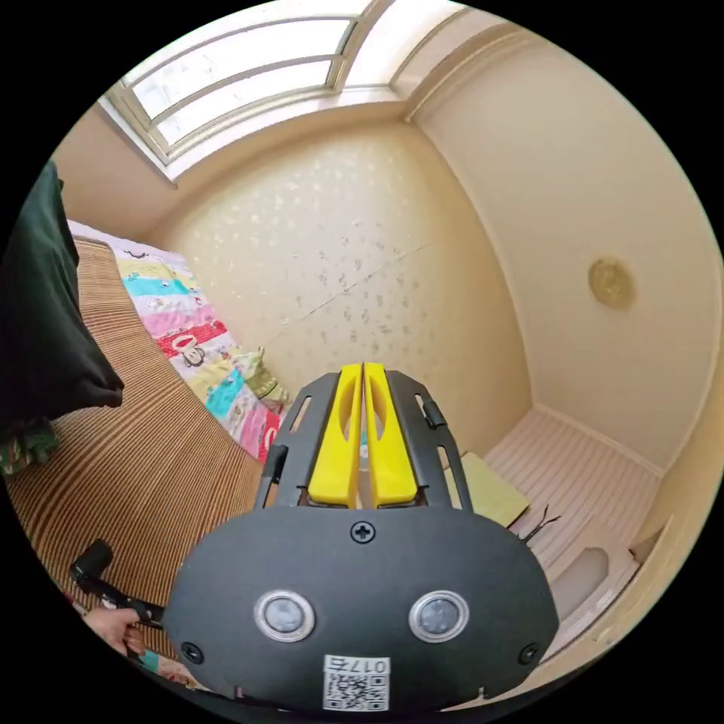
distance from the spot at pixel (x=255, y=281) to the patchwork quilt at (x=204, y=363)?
2.6ft.

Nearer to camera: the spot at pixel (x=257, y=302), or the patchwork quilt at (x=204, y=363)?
The patchwork quilt at (x=204, y=363).

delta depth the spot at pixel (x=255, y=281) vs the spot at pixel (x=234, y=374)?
0.8ft.

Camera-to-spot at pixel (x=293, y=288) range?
4.8ft.

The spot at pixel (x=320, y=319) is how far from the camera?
5.2ft.

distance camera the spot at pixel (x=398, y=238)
5.1ft.

